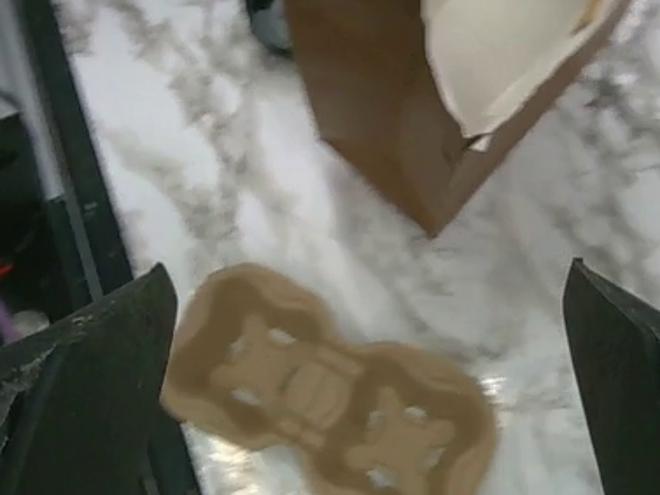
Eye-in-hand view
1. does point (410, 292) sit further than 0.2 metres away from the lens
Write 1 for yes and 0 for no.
1
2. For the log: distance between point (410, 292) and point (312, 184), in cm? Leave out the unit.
11.4
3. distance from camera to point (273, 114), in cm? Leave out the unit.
55.3
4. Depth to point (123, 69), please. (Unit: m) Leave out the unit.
0.595
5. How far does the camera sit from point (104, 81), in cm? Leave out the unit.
59.4
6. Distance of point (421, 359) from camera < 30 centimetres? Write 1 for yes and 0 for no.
0
